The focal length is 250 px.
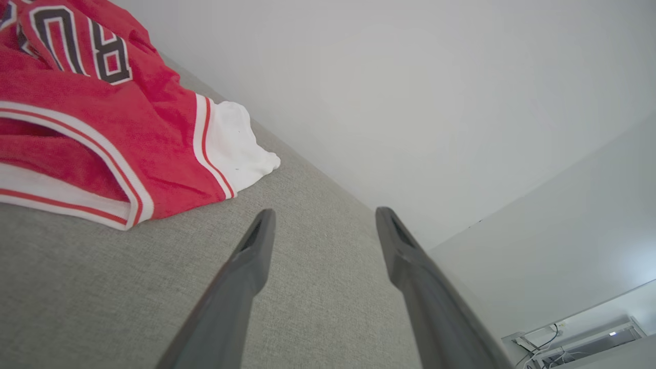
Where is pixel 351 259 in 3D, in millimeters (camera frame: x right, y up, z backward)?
(30, -98, -302)

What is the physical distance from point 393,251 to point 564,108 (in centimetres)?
74.4

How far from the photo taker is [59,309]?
0.12 metres

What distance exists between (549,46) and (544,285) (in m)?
1.06

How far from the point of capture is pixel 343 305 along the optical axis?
0.25 meters

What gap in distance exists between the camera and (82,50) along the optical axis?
181 millimetres

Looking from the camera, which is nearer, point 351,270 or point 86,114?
point 86,114

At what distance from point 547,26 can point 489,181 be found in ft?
1.22

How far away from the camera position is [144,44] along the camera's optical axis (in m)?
0.25

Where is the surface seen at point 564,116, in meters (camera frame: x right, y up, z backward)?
(0.568, 0.146, -0.573)

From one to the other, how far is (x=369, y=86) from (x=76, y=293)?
20.18 inches

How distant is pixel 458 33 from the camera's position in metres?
0.47

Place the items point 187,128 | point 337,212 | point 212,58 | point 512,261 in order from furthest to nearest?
point 512,261 > point 212,58 > point 337,212 > point 187,128

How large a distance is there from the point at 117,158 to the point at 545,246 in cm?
121.0

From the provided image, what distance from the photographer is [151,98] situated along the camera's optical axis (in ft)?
0.70

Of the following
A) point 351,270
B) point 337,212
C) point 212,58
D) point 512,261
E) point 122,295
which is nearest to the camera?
point 122,295

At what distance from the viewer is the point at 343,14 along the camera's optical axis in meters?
0.44

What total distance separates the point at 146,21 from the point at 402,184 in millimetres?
644

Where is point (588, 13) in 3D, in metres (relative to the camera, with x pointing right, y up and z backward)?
(0.515, 0.324, -0.453)

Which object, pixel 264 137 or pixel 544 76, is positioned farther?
pixel 544 76

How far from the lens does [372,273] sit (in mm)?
308

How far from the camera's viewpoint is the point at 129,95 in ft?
0.62

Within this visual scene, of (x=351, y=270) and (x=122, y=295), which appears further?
(x=351, y=270)
